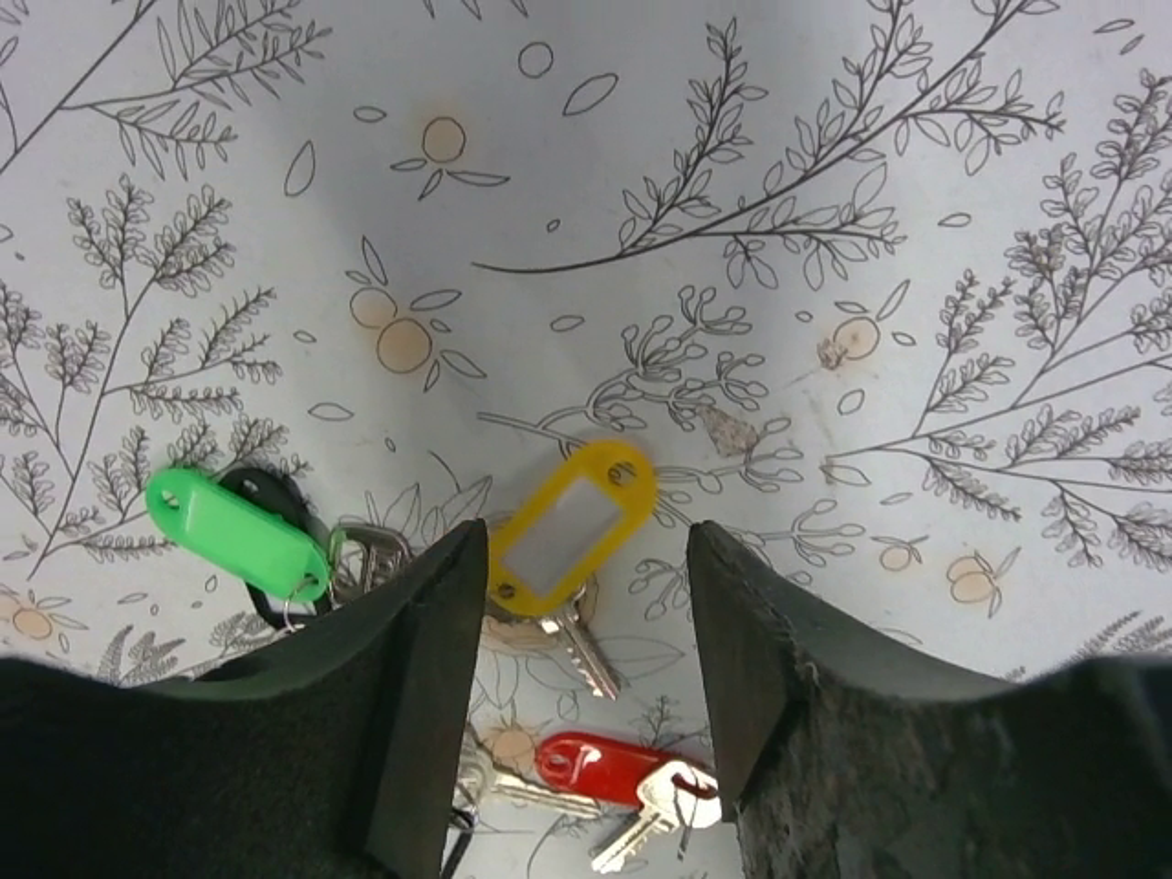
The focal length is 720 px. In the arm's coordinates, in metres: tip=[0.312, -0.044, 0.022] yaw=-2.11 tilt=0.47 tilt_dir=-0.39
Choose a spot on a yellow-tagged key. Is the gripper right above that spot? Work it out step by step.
Yellow-tagged key: pixel (596, 499)
Where the gripper would land: (595, 503)
Offset right in the image ≈ 0.000 m
Offset up in the image ≈ 0.001 m
Image right, in the arm's axes = (cos(yaw), sin(yaw)) = (cos(-2.11), sin(-2.11)) = (-0.513, -0.858)
Image up, in the arm's axes = (-sin(yaw), cos(yaw)) = (0.858, -0.513)
Move = offset right × image right + offset up × image up = 0.000 × (-0.513, -0.858) + 0.001 × (0.858, -0.513) = (0.001, -0.001) m
Goal = tip + move = (0.312, -0.044) + (0.001, -0.001) = (0.313, -0.045) m
Length of the move = √(0.001² + (-0.001)²) = 0.001 m
Lined up (within 0.02 m)? 0.001 < 0.02, so yes
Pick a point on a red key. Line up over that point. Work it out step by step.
Red key: pixel (583, 764)
Where the gripper would land: (595, 503)
Offset right in the image ≈ -0.004 m
Offset up in the image ≈ -0.083 m
Image right, in the arm's axes = (cos(yaw), sin(yaw)) = (cos(-2.11), sin(-2.11)) = (-0.513, -0.858)
Image up, in the arm's axes = (-sin(yaw), cos(yaw)) = (0.858, -0.513)
Move = offset right × image right + offset up × image up = -0.004 × (-0.513, -0.858) + (-0.083) × (0.858, -0.513) = (-0.069, 0.046) m
Goal = tip + move = (0.312, -0.044) + (-0.069, 0.046) = (0.243, 0.002) m
Length of the move = √((-0.069)² + 0.046²) = 0.083 m
Lined up already (within 0.02 m)? 0.083 ≥ 0.02, so no
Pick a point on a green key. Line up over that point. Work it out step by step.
Green key: pixel (213, 522)
Where the gripper would land: (595, 503)
Offset right in the image ≈ -0.090 m
Offset up in the image ≈ -0.006 m
Image right, in the arm's axes = (cos(yaw), sin(yaw)) = (cos(-2.11), sin(-2.11)) = (-0.513, -0.858)
Image up, in the arm's axes = (-sin(yaw), cos(yaw)) = (0.858, -0.513)
Move = offset right × image right + offset up × image up = -0.090 × (-0.513, -0.858) + (-0.006) × (0.858, -0.513) = (0.041, 0.080) m
Goal = tip + move = (0.312, -0.044) + (0.041, 0.080) = (0.353, 0.036) m
Length of the move = √(0.041² + 0.080²) = 0.090 m
Lined up already (within 0.02 m)? 0.090 ≥ 0.02, so no
